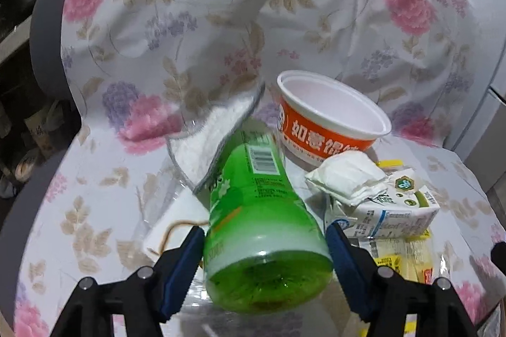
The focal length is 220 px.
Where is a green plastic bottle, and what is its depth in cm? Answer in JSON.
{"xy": [268, 260], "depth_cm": 8.2}
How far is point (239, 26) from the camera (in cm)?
22.3
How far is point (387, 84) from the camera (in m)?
0.29
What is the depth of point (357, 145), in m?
0.21
